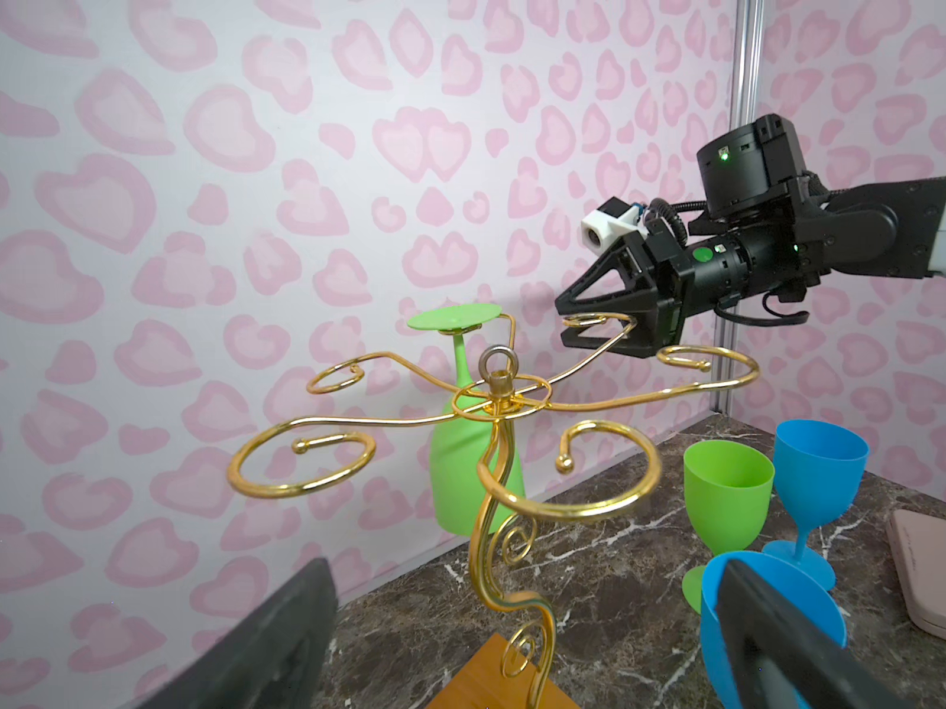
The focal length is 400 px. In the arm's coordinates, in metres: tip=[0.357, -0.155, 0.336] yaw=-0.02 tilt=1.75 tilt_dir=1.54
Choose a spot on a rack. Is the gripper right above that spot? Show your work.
Rack: pixel (499, 387)
Going straight down, the gripper lands: below the image
Offset right in the image ~ -0.013 m
Offset up in the image ~ 0.123 m
Image right, in the arm's axes = (cos(yaw), sin(yaw)) = (cos(-0.02), sin(-0.02)) = (1.000, -0.020)
Image up, in the arm's axes = (-sin(yaw), cos(yaw)) = (0.020, 1.000)
Move = offset right * image right + offset up * image up = -0.013 * (1.000, -0.020) + 0.123 * (0.020, 1.000) = (-0.011, 0.123) m
Target = tip + move = (0.357, -0.155) + (-0.011, 0.123) = (0.346, -0.032) m
Length of the move = sqrt((-0.011)**2 + 0.123**2) = 0.123 m
Lined up (within 0.02 m)? 0.123 >= 0.02, so no
